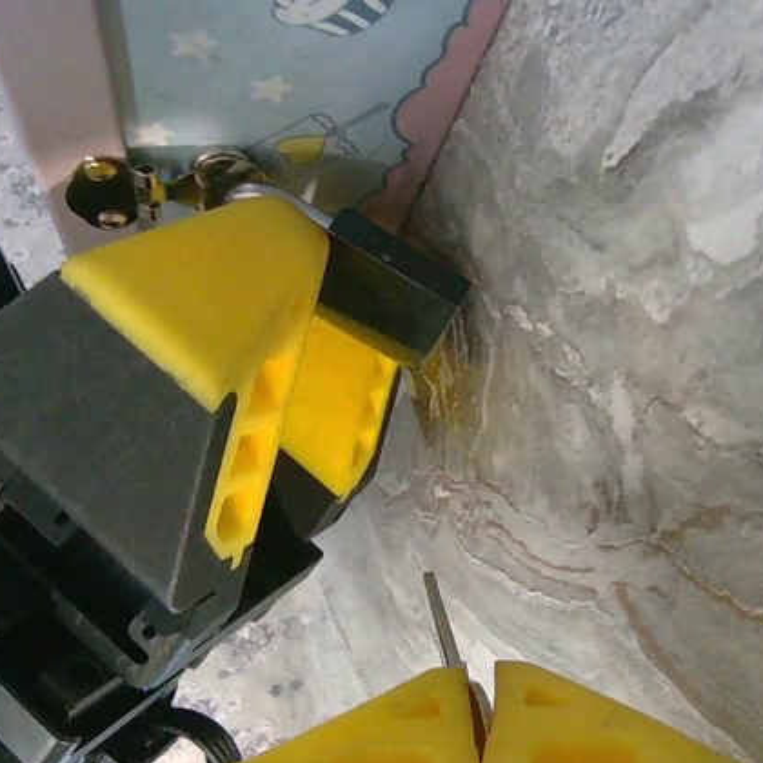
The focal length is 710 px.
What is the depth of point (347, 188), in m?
0.155
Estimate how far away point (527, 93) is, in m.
0.110
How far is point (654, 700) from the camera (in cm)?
10.2
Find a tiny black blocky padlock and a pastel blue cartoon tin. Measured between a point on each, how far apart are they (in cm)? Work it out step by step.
Tiny black blocky padlock: at (407, 300), depth ≈ 14.0 cm
Pastel blue cartoon tin: at (297, 73), depth ≈ 12.1 cm
Difference across the image ≈ 3.9 cm
Depth difference = 14.0 - 12.1 = 1.9 cm
Straight-line distance = √(difference across the image² + depth difference²) = √(3.9² + 1.9²) = 4.3 cm
